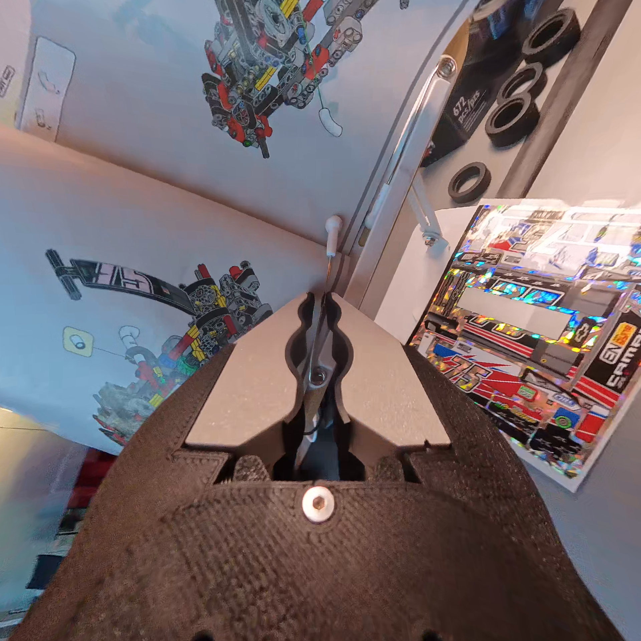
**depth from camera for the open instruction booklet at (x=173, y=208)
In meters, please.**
0.137 m

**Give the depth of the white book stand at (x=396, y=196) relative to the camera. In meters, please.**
0.153 m

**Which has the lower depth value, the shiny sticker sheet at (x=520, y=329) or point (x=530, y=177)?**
the shiny sticker sheet at (x=520, y=329)

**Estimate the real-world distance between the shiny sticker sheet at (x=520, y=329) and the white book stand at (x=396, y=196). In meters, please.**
0.164 m

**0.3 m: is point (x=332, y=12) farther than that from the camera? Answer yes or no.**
no

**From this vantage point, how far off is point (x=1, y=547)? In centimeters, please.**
337.1 cm

